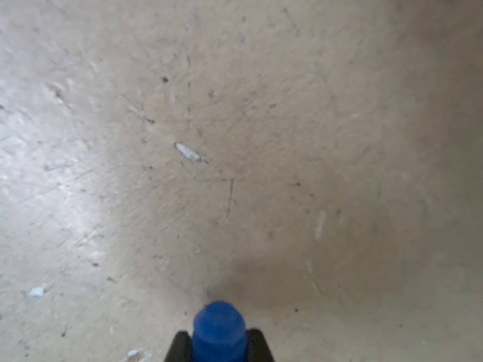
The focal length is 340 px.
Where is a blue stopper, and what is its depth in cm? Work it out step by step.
Location: (218, 353)
Edges: (193, 355), (246, 355)
Span in the image = 246 - 193 = 53 px
True span ≈ 1.3 cm
Depth = focal length · true span / span in the image = 340 · 1.3 / 53 = 8.3 cm
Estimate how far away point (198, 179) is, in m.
0.09
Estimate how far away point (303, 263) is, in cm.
10.3
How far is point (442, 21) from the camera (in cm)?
8.1
